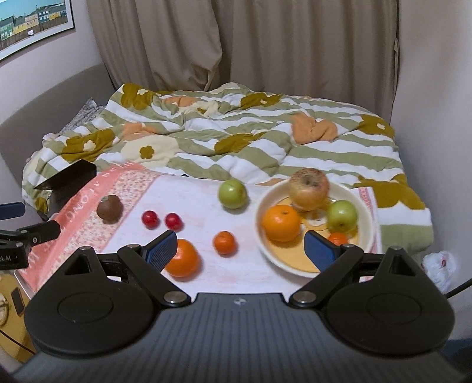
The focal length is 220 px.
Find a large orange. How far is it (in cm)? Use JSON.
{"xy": [280, 222], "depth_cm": 31.4}
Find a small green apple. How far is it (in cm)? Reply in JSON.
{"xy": [232, 192], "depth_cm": 38.2}
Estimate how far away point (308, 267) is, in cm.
29.6
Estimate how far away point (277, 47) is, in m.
1.178
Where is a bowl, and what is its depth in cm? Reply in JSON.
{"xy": [276, 193], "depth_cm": 39.0}
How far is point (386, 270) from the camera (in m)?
0.064
